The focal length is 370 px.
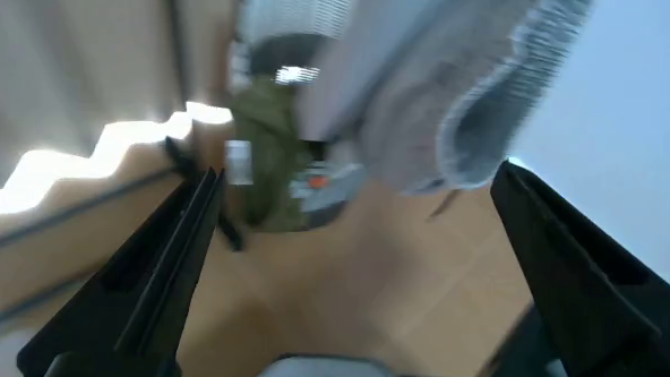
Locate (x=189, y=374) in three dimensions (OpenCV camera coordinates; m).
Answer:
(-0.285, 0.364, 0.716)

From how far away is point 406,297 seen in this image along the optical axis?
917mm

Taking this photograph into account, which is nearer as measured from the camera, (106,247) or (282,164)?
(282,164)

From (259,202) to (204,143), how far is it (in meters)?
0.575

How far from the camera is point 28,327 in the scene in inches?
27.48

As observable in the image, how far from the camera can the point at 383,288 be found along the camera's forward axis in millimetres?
915

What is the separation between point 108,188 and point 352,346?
686 mm

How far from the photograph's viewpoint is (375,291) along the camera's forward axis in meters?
0.904

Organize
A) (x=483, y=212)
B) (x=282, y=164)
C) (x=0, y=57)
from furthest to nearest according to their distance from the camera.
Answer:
(x=483, y=212)
(x=0, y=57)
(x=282, y=164)

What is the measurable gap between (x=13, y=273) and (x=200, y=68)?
23.90 inches

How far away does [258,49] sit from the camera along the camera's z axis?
834 millimetres

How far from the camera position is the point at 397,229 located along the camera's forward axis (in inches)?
40.14

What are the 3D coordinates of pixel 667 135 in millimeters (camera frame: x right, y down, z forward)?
(793, -127, 894)

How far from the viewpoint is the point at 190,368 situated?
72.0 cm

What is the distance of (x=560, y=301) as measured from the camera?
5.90 inches

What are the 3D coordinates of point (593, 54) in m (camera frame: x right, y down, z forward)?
(0.614, -0.317, 0.889)

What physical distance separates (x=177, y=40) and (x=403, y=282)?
72.5 cm

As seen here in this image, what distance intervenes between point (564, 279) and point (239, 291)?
0.767 meters

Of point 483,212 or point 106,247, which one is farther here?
point 483,212

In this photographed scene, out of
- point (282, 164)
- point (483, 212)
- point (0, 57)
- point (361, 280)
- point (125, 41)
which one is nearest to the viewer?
point (282, 164)

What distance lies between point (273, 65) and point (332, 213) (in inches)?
15.35

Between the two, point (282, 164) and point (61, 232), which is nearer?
point (282, 164)

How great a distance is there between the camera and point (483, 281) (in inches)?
39.20
